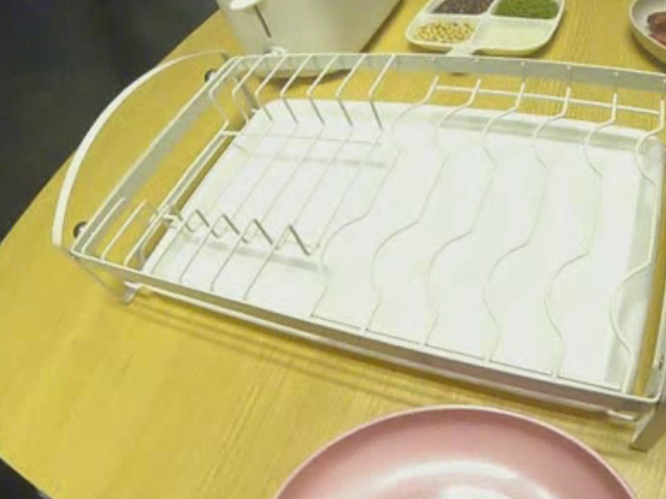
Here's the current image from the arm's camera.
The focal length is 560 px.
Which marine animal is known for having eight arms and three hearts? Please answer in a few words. The octopus.
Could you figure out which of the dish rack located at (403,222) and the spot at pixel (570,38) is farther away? the spot at pixel (570,38)
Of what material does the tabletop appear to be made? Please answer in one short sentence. The tabletop appears to be made of wood or a wood-grain laminate.
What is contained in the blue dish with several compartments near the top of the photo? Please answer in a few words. The dish is white; it holds small grains or beans.
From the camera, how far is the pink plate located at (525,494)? 22.7 centimetres
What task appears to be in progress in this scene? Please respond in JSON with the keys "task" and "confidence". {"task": "placing a dish in the drying rack", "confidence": "moderate"}
